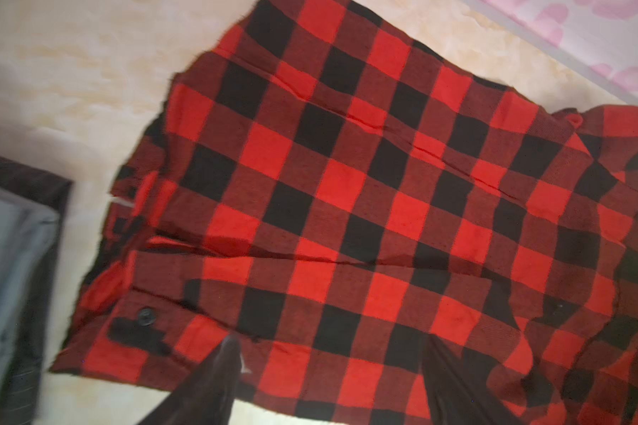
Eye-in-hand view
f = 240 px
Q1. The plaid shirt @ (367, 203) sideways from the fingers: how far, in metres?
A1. Right by 0.041 metres

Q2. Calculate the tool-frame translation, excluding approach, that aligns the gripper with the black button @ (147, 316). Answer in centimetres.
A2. Left by 14.0 centimetres and down by 6.4 centimetres

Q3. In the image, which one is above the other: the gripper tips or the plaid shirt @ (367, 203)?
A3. The plaid shirt @ (367, 203)

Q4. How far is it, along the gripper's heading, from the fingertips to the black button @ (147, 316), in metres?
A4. 0.072 metres

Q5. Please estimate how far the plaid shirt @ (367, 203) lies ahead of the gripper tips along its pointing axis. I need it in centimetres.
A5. 16.0 centimetres

